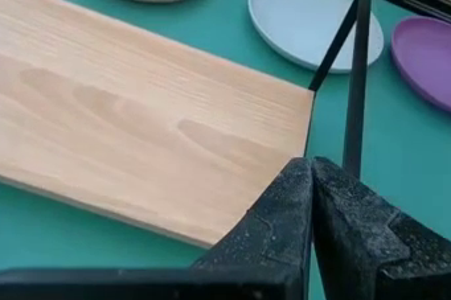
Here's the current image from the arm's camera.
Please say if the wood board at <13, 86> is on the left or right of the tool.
left

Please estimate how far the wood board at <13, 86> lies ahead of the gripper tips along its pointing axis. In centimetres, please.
23.8

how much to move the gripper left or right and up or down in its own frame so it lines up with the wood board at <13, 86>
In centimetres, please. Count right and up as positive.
(-23.0, -5.6)

